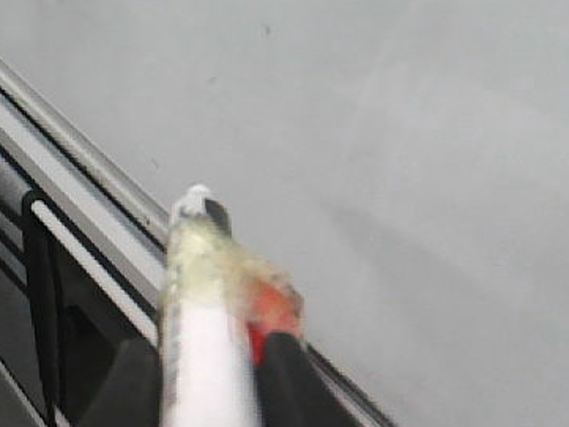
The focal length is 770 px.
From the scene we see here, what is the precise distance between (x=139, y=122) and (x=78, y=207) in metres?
0.118

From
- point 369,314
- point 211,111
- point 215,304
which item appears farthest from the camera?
point 211,111

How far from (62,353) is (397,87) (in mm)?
527

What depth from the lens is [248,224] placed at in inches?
13.29

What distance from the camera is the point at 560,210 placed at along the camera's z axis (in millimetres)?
218

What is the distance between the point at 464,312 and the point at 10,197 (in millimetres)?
422

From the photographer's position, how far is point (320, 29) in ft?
0.853

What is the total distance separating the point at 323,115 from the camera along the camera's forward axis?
0.900ft

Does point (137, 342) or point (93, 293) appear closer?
point (137, 342)

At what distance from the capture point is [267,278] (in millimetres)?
141

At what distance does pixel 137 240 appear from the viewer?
444 mm

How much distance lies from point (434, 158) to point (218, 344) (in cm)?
15.0

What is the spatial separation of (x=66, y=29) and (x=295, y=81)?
0.597 ft

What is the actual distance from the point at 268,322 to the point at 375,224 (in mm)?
151

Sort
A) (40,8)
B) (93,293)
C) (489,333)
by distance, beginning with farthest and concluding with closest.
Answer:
(93,293) > (40,8) > (489,333)

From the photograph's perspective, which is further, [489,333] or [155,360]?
[489,333]

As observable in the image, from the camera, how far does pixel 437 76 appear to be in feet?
0.759

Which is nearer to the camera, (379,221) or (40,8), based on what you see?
(379,221)

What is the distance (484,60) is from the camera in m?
0.217

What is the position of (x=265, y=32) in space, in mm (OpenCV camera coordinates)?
(-7, -66, 281)

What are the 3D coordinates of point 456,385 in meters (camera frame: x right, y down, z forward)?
(0.059, 0.059, 0.276)

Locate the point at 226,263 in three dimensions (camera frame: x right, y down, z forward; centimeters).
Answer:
(-1.1, 0.9, 14.1)

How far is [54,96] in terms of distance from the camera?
1.485ft
